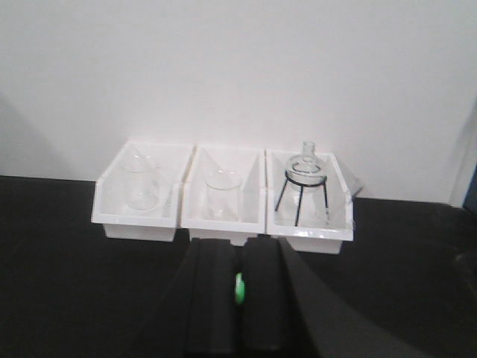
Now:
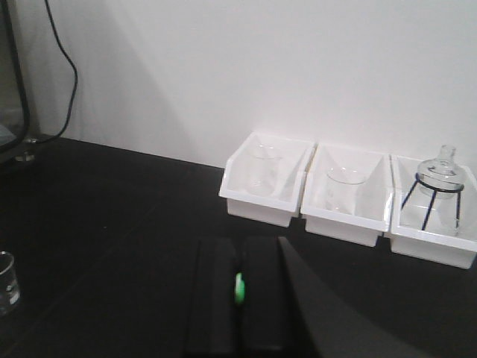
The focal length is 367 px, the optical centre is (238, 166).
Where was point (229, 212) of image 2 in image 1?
[108, 235]
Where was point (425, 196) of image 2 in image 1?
[296, 192]
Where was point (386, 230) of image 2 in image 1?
[263, 231]
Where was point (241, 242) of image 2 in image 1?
[121, 269]
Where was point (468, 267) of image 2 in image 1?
[338, 252]
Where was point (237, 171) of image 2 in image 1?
[112, 189]
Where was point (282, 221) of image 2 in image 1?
[165, 237]
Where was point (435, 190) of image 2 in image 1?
[302, 186]
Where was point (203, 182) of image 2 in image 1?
[77, 202]
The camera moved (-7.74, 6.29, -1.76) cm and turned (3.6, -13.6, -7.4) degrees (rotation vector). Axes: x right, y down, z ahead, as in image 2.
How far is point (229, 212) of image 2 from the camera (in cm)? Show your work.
Same point in image 1: (108, 235)
Lens distortion: small
Without the rotation = (108, 235) rotated by (-3.6, 13.6, 7.4) degrees = (190, 243)
Shift in x = 190 - 229 = -39 px
Pixels from centre = 190 - 238 = -48 px
Depth = (focal length * move right - pixels from centre * move ahead) / shift = (367 * (-7.74) - (-48) * (-1.76)) / (-39) = (-2840.58 - 84.48) / (-39) = -2925.06 / (-39) = 75.0 cm
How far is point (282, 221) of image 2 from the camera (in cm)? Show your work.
Same point in image 1: (165, 237)
Lens distortion: small
Without the rotation = (165, 237) rotated by (-3.6, 13.6, 7.4) degrees = (243, 255)
Shift in x = 243 - 282 = -39 px
Pixels from centre = 243 - 238 = 5 px
Depth = (focal length * move right - pixels from centre * move ahead) / shift = (367 * (-7.74) - 5 * (-1.76)) / (-39) = (-2840.58 - (-8.8)) / (-39) = -2831.78 / (-39) = 72.6 cm
